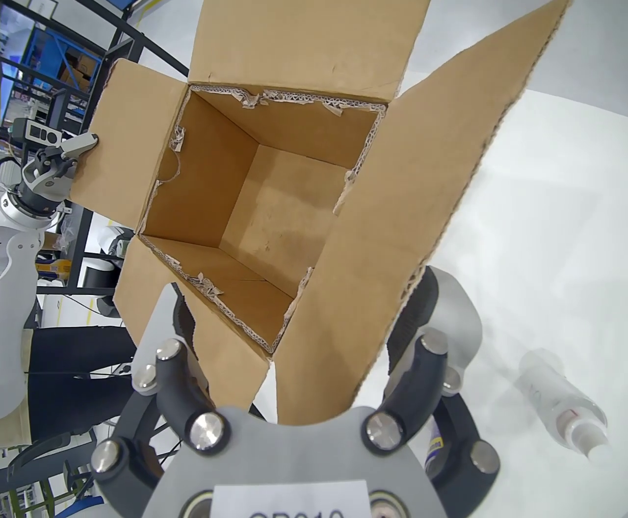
For the point at (489, 421) versus the point at (425, 337), closer to the camera is the point at (425, 337).
The segment joining the point at (122, 102) and the point at (458, 313) has a length of 0.473 m.
The scene depth at the point at (272, 262) is 0.423 m.
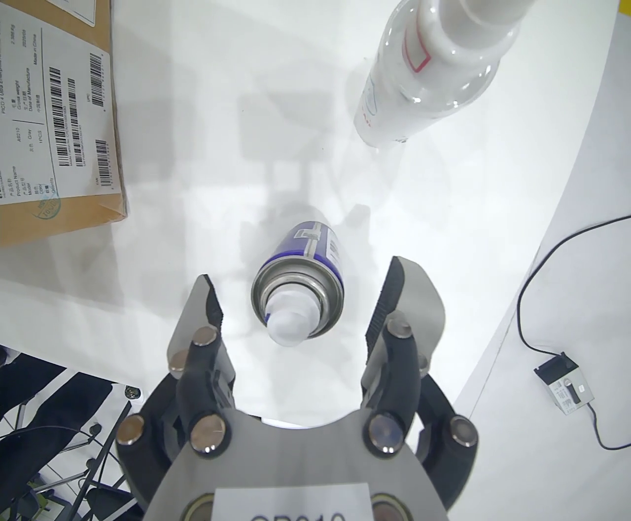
The segment joining the point at (552, 352) and the point at (281, 235) has a length of 1.150 m.
The scene depth at the point at (119, 126) is 0.177 m.
